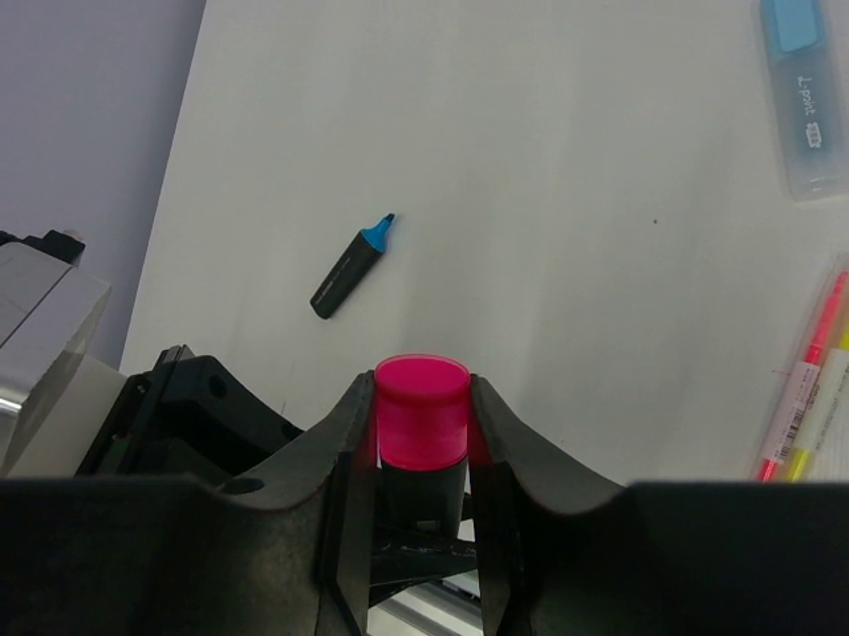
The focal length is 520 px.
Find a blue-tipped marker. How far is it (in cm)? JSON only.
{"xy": [366, 248], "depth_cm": 38.6}
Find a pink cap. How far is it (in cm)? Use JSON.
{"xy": [422, 390], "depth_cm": 13.8}
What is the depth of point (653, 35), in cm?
30.8
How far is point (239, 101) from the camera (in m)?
0.539
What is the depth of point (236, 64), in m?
0.554
